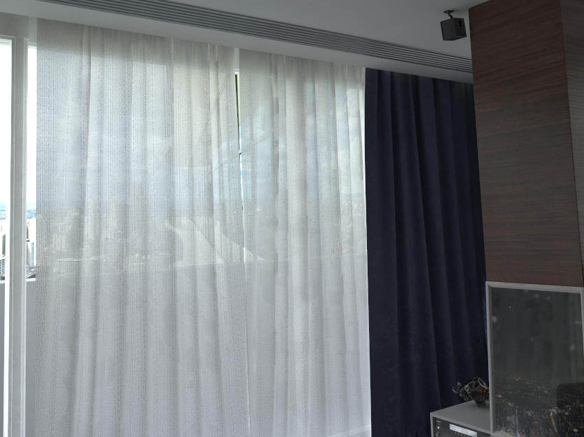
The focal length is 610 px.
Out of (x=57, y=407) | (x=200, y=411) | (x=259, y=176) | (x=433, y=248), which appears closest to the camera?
(x=57, y=407)

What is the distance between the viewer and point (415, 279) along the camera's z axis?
14.1ft

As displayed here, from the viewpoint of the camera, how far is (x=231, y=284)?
351 centimetres

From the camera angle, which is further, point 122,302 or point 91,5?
point 122,302

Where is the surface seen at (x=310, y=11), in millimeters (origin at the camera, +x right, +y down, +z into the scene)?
(89, -1018, 2934)

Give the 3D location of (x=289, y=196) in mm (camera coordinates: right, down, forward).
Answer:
(-15, -139, 3804)

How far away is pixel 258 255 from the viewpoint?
12.0 feet

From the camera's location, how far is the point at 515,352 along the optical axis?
9.15 ft

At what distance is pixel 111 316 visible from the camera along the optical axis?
316 cm

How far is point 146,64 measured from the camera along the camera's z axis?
3263 mm

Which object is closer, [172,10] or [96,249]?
[172,10]

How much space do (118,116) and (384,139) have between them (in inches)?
71.7

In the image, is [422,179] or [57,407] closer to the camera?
[57,407]

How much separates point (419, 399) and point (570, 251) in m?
2.04

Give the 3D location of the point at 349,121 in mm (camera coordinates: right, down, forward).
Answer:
(384, -651, 4063)

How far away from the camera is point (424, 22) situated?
3151 millimetres

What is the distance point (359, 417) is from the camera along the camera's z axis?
399cm

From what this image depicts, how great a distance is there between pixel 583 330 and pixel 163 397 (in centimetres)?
207

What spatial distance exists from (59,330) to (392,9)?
7.38 feet

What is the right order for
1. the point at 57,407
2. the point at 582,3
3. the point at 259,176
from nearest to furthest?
the point at 582,3, the point at 57,407, the point at 259,176

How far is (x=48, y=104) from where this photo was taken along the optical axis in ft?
9.83

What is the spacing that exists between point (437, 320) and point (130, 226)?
7.61 feet

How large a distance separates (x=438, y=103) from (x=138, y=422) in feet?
9.65
